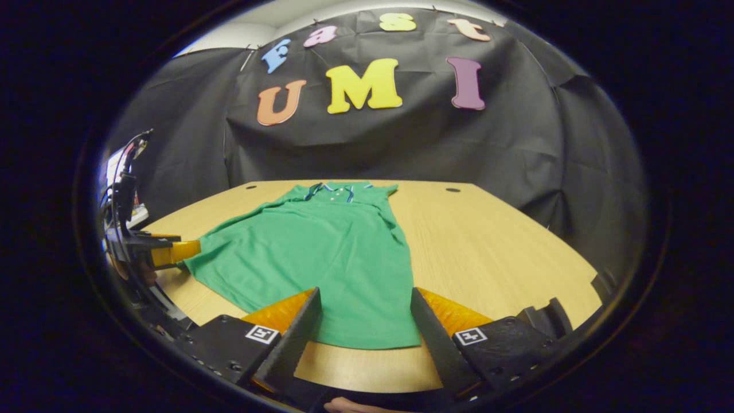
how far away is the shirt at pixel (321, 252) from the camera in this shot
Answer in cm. 26.7
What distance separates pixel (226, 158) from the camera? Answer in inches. 34.2
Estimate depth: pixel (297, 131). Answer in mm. 794
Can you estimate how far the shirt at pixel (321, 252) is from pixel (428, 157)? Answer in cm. 65.0
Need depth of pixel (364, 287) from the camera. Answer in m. 0.192
